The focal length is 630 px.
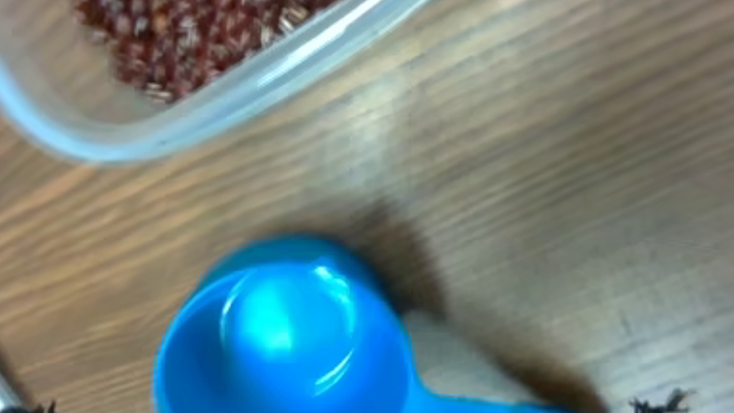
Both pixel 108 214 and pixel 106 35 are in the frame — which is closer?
pixel 106 35

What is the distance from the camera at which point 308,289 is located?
24.5 cm

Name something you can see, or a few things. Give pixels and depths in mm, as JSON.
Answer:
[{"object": "empty blue scoop", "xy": [293, 367], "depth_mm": 255}]

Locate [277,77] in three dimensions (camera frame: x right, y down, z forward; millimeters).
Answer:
(-24, -35, 169)

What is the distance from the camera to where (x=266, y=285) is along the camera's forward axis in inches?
9.69

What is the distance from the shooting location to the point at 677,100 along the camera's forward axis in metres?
0.211

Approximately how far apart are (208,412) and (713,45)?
0.221m

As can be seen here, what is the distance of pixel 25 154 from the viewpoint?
0.271 meters

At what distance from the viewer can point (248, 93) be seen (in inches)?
6.74

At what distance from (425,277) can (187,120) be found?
11.7 cm

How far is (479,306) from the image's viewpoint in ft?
0.805

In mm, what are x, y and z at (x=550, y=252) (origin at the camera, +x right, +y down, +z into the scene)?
(68, 17, 234)

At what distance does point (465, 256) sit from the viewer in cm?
24.1

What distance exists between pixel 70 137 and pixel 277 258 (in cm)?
8.5

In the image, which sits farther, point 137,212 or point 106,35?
point 137,212

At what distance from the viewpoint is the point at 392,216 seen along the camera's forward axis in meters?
0.243

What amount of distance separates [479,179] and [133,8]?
5.33 inches
